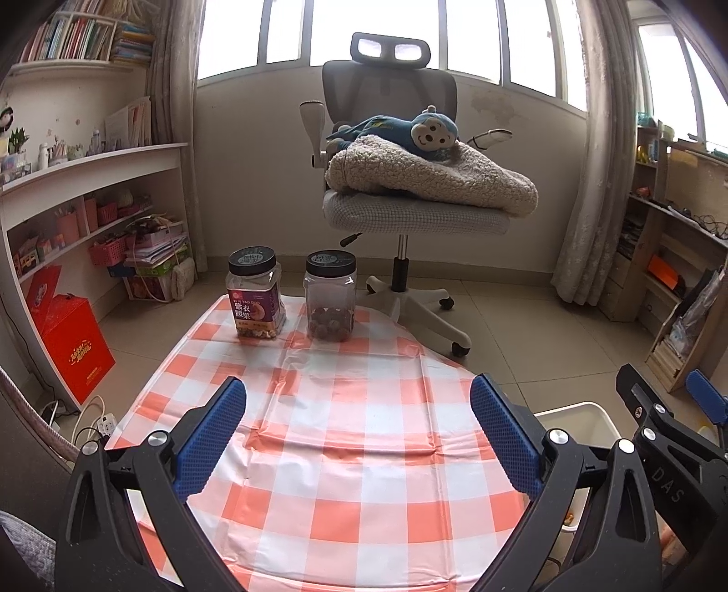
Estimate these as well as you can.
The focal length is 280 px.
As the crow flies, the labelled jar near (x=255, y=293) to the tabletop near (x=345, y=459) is 0.322 m.
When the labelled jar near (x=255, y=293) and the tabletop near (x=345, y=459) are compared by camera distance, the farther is the labelled jar.
